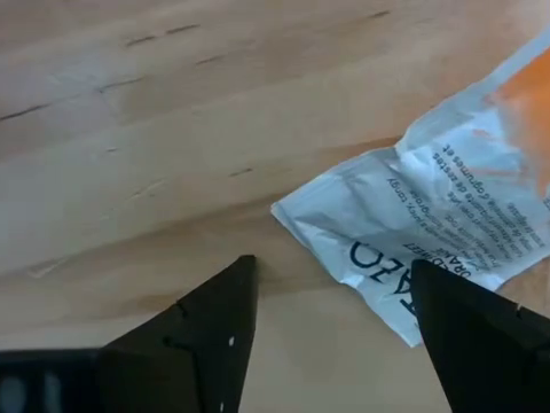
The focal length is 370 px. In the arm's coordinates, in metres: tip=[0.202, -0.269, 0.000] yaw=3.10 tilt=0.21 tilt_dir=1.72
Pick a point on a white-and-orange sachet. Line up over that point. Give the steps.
White-and-orange sachet: pixel (496, 195)
Going straight down, the gripper lands at: (338, 275)
Offset right in the picture ≈ 0.033 m
Offset up in the picture ≈ 0.033 m
Picture right, in the arm's axes = (cos(yaw), sin(yaw)) = (cos(3.10), sin(3.10)) = (-0.999, 0.042)
Picture up, in the arm's axes = (-sin(yaw), cos(yaw)) = (-0.042, -0.999)
Move = offset right × picture right + offset up × picture up = 0.033 × (-0.999, 0.042) + 0.033 × (-0.042, -0.999) = (-0.034, -0.032) m
New position = tip + move = (0.202, -0.269) + (-0.034, -0.032) = (0.168, -0.301) m
Length of the move = √((-0.034)² + (-0.032)²) = 0.047 m
Lined up to begin with (within 0.02 m)? 0.047 ≥ 0.02, so no
